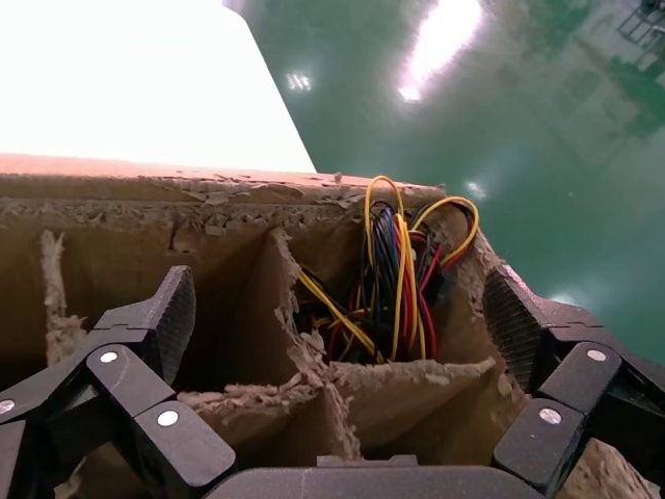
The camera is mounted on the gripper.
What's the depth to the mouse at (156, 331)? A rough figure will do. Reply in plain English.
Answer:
I can't answer that: there isn't a mouse in the photo.
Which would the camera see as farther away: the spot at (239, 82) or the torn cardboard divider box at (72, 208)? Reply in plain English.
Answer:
The spot at (239, 82) is further away.
